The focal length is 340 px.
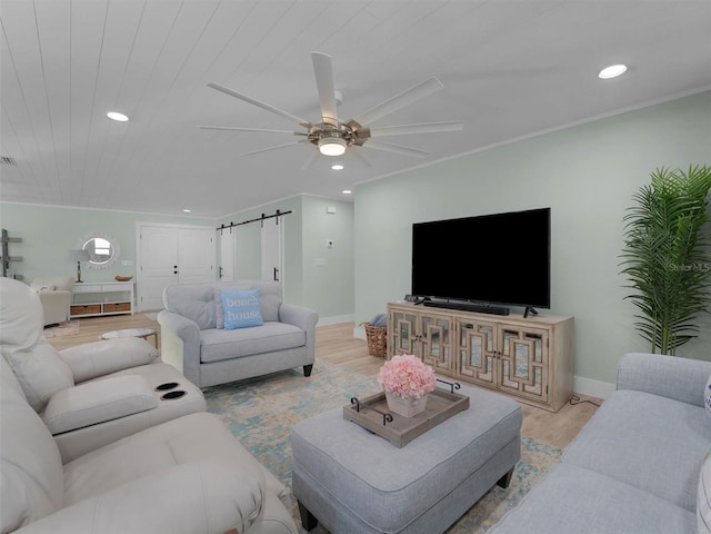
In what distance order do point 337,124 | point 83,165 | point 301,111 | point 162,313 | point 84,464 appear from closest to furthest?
1. point 84,464
2. point 337,124
3. point 301,111
4. point 162,313
5. point 83,165

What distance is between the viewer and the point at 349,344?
476 cm

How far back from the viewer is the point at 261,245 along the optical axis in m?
7.05

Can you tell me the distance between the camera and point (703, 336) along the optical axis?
94.8 inches

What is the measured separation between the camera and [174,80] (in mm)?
2273

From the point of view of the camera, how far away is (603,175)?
282 cm

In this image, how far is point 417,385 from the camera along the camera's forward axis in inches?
58.7

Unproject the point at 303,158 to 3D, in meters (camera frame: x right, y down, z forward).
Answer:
(-0.60, -1.26, 3.96)

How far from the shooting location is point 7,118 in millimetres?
2838

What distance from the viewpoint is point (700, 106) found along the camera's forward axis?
240cm

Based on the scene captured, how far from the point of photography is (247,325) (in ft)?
11.0

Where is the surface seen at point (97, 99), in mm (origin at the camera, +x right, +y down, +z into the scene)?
(-1938, -1254, 2543)

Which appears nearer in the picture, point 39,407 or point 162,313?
point 39,407

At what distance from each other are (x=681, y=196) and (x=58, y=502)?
11.3ft

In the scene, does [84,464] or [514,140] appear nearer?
[84,464]

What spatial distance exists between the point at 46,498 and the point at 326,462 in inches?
33.5

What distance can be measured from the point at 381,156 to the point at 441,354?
2269mm

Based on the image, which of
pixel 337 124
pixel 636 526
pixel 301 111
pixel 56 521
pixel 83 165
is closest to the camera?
pixel 56 521

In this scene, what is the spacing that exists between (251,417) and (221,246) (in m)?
7.15

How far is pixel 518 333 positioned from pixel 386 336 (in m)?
1.57

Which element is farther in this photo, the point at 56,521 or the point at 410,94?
the point at 410,94

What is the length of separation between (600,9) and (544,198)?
5.68 ft

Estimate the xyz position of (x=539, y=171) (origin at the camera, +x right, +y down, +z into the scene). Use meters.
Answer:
(1.73, -0.89, 3.18)
